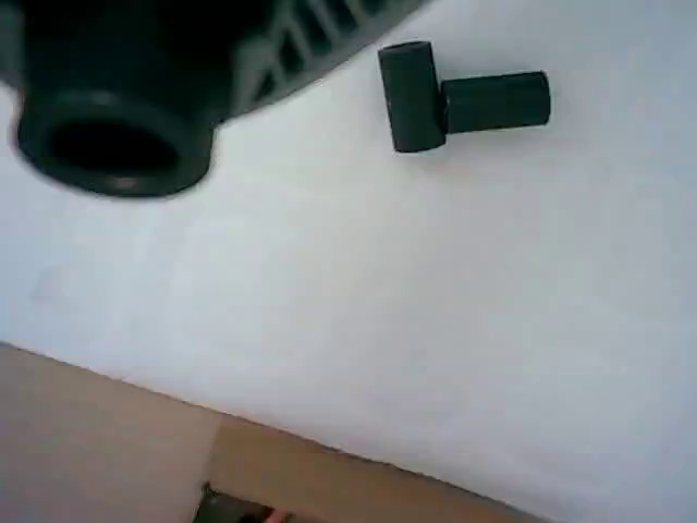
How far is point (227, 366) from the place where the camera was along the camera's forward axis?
31.4 centimetres

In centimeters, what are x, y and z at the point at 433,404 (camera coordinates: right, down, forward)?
(5.8, 9.5, 31.3)

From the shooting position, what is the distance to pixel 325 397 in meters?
0.313

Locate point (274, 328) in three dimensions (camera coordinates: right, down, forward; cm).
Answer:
(-4.3, 4.7, 31.3)

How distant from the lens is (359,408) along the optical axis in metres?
0.313

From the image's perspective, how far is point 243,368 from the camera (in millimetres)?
314

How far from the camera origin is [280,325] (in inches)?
12.32

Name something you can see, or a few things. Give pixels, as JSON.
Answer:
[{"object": "held sleeve", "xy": [114, 141]}]

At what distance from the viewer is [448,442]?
12.35 inches

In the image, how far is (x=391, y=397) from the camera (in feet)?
1.027

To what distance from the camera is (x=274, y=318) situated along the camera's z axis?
12.31 inches
